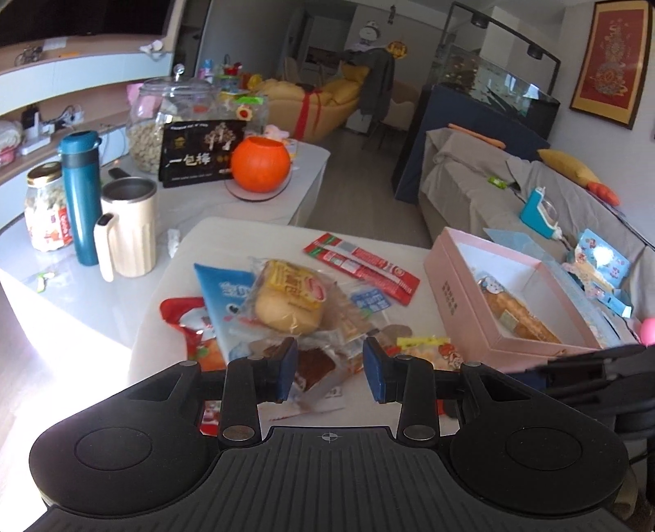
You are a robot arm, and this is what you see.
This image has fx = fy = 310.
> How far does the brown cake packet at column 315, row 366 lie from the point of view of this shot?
That's 213 millimeters.
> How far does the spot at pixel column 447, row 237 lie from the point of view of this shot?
That's 368 millimeters.
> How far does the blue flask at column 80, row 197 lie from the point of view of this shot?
That's 330 millimeters.
